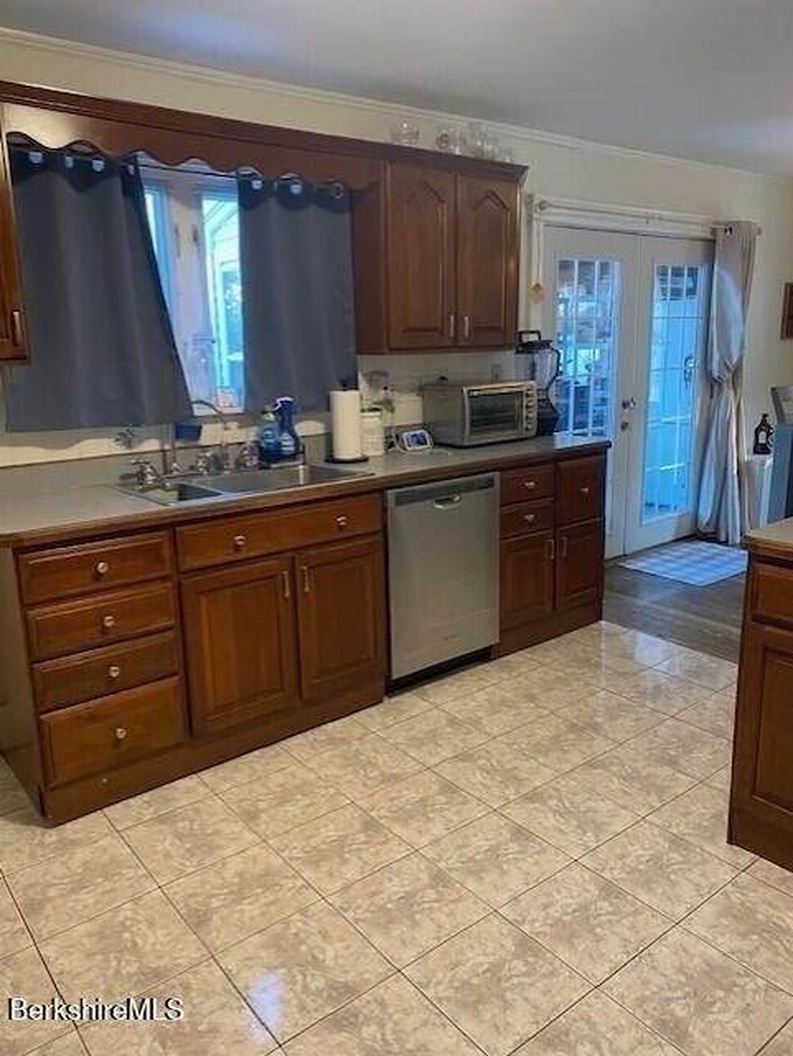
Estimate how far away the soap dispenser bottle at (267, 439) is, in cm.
334.2
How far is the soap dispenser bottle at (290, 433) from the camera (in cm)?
334.4
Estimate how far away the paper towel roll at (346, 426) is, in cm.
339.8
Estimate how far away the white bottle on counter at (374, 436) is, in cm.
355.7
